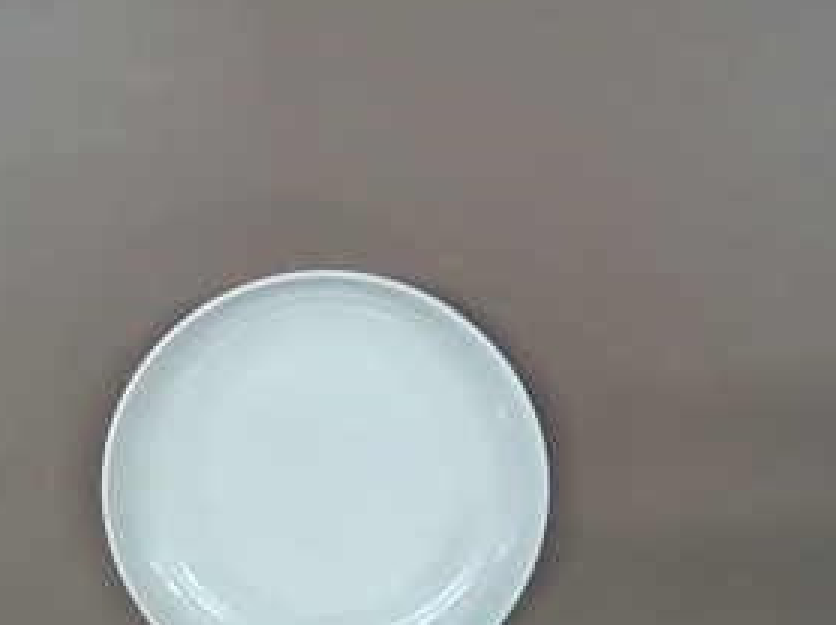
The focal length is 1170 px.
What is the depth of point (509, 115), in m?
0.52
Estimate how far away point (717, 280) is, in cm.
52.9
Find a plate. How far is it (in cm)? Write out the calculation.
Position in the image: (323, 485)
Endpoints: (103, 488), (548, 488)
Apparent size = 548 − 103 = 445 px
Physical size ≈ 19.9 cm
Depth = focal length × physical size / apparent size = 1170 × 19.9 / 445 = 52.3 cm
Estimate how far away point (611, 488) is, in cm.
53.9
